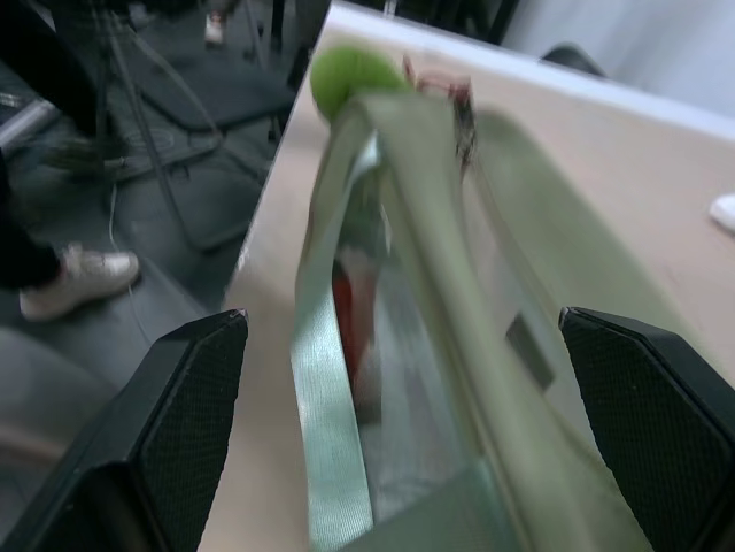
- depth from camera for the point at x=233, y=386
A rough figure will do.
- 0.09 metres.
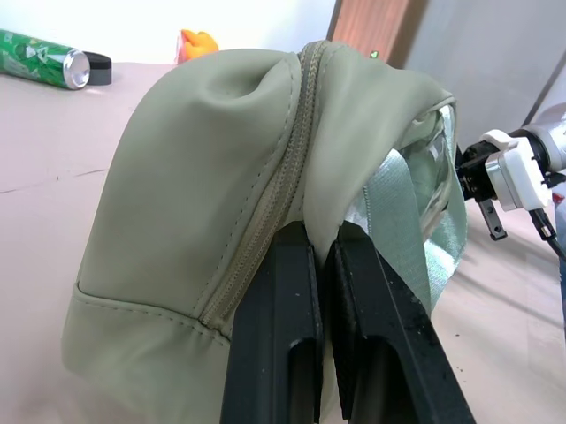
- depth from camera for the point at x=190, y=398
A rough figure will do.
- 0.11 metres.
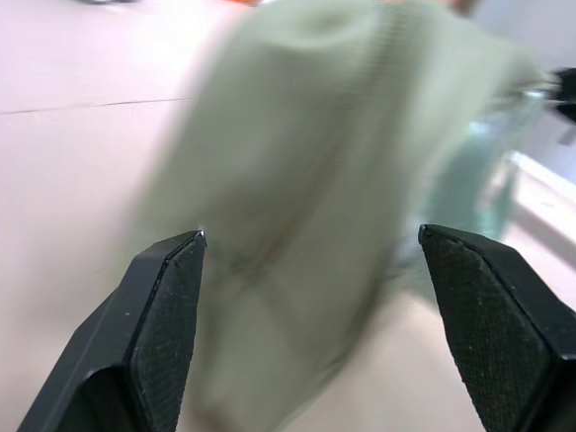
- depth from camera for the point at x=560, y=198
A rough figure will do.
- 0.61 metres.
